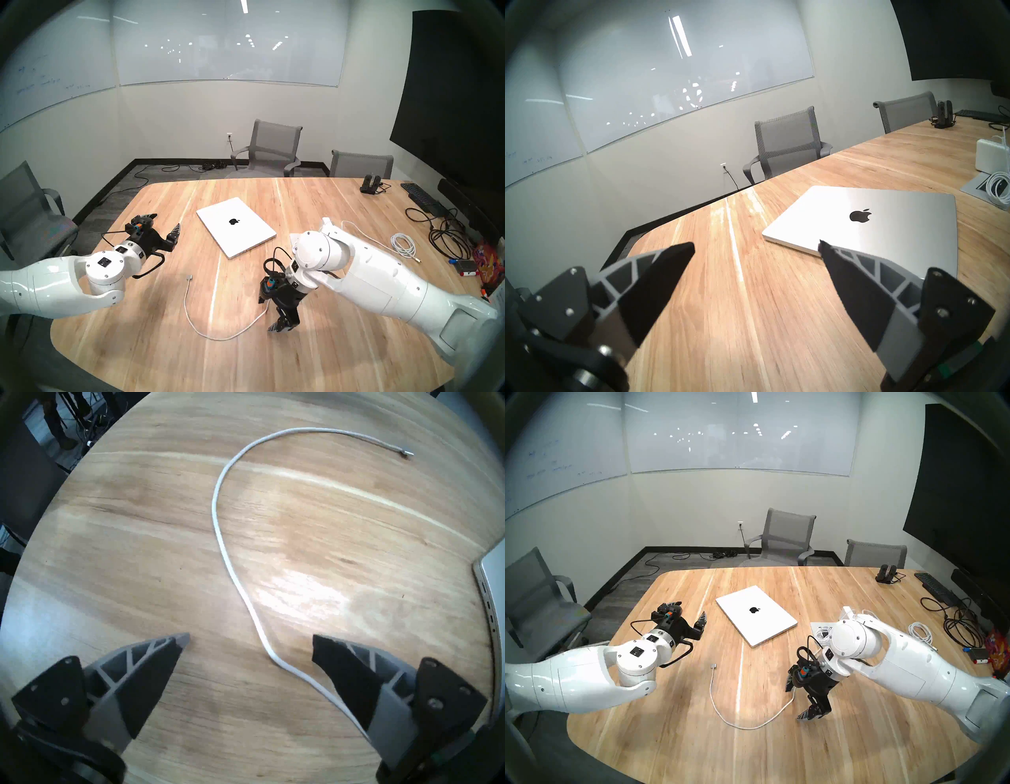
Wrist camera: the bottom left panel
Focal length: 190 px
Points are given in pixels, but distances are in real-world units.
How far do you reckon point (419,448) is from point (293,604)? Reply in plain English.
Around 10.7 inches.
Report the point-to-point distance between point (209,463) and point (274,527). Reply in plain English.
That's roughly 3.6 inches.
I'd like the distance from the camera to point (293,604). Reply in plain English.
Estimated at 5.4 inches.
